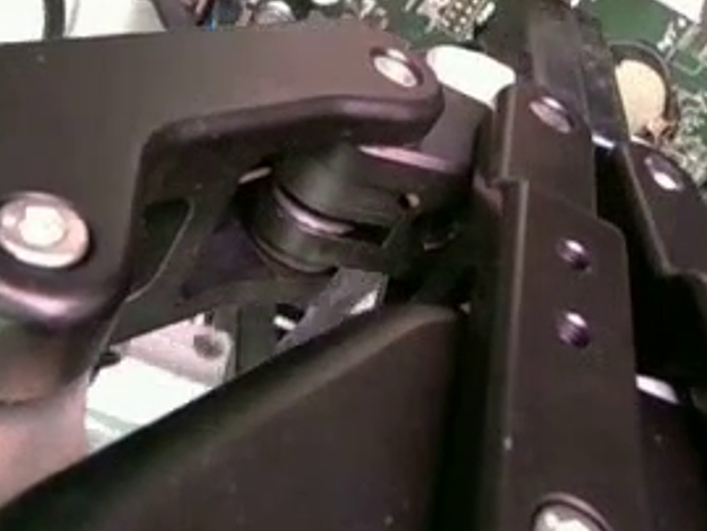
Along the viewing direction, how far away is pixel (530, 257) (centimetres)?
9.0 cm
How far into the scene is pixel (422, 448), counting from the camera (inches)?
3.0 in
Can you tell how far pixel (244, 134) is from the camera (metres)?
0.096 m
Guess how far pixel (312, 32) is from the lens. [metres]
0.112 m
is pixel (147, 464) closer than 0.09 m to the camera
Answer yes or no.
Yes
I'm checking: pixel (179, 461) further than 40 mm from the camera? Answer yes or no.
Yes
